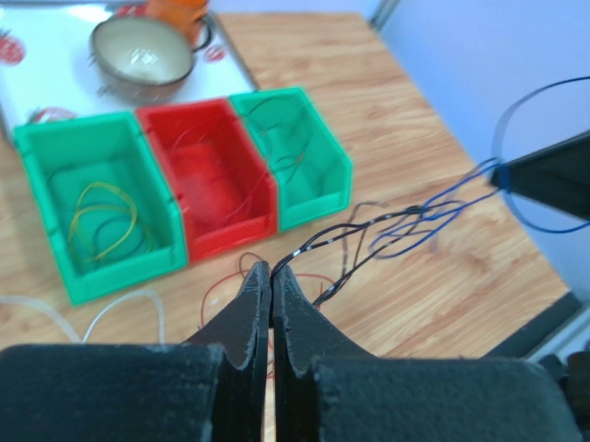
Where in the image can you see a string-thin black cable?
(337, 237)

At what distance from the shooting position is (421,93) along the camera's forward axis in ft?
2.740

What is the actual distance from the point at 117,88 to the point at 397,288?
1.501 feet

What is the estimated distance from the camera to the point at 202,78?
24.11 inches

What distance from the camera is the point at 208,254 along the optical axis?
0.443 metres

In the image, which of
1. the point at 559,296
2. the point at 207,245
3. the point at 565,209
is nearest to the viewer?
the point at 565,209

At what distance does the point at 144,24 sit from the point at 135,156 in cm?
21.8

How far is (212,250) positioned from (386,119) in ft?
1.488

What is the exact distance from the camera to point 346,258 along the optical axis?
0.554 m

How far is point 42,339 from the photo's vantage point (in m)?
0.367

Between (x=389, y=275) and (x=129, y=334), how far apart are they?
348 millimetres

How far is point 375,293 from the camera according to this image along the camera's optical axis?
1.780ft

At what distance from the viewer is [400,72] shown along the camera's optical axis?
0.843 metres

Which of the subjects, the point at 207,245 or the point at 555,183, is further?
the point at 207,245

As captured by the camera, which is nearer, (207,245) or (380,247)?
(207,245)

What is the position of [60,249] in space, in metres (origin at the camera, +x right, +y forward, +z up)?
(-0.208, 0.341, -0.025)

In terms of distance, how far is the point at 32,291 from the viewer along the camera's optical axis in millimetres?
383

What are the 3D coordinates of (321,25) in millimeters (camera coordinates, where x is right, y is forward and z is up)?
(52, 817, 399)
